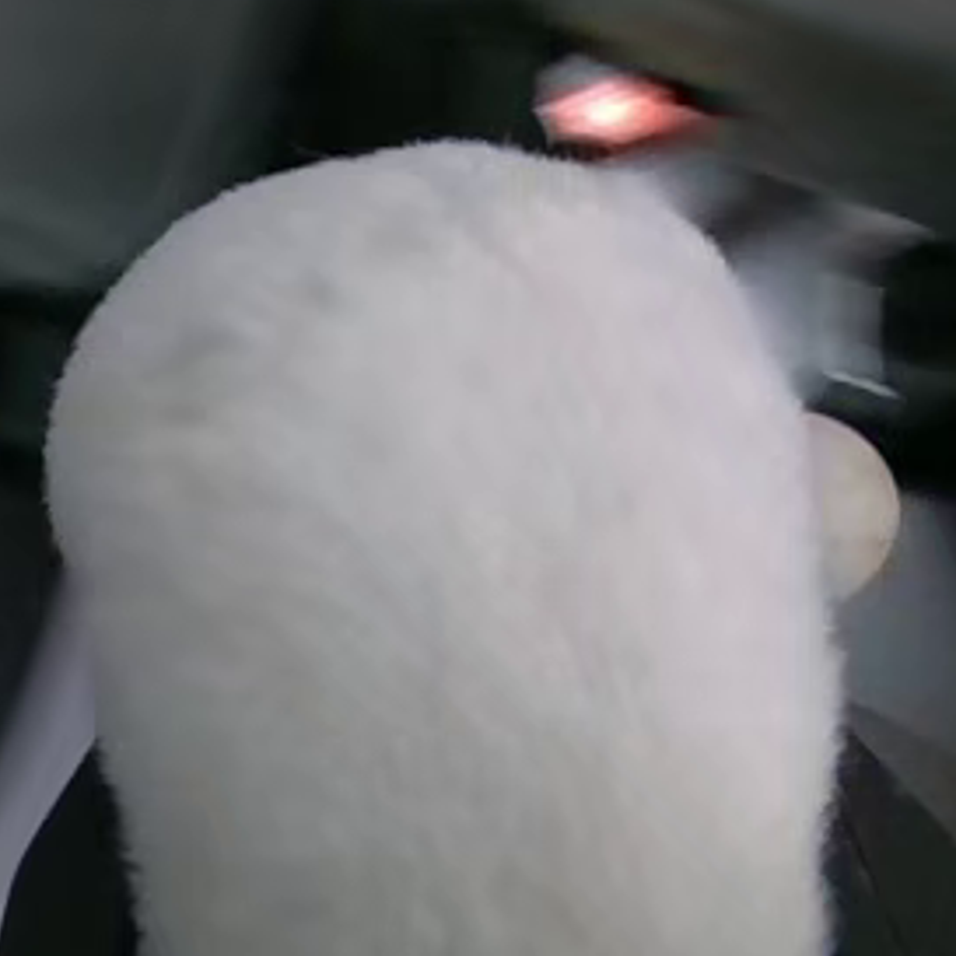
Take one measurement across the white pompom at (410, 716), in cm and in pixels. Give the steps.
Physical size ≈ 3.5 cm
Edges: (99, 716), (838, 716)
Size in the image = 838 - 99 = 739 px
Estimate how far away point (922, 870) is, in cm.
7.2
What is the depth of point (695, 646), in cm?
6.1
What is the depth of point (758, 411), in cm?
6.6
